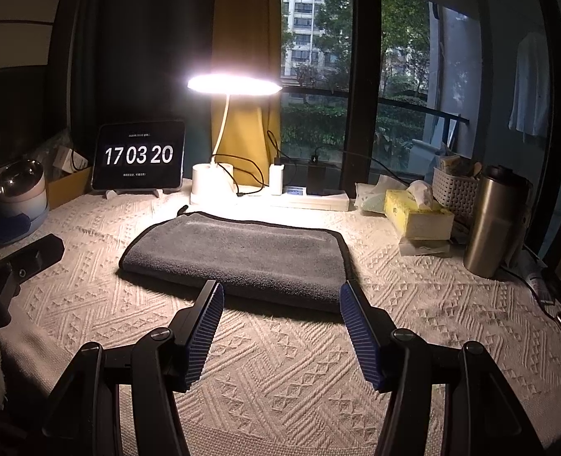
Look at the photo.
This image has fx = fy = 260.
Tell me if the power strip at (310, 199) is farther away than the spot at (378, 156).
No
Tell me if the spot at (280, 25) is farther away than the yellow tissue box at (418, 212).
Yes
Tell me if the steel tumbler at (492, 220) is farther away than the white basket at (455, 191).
No
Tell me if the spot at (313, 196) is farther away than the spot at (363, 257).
Yes
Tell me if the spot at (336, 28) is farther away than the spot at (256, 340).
Yes
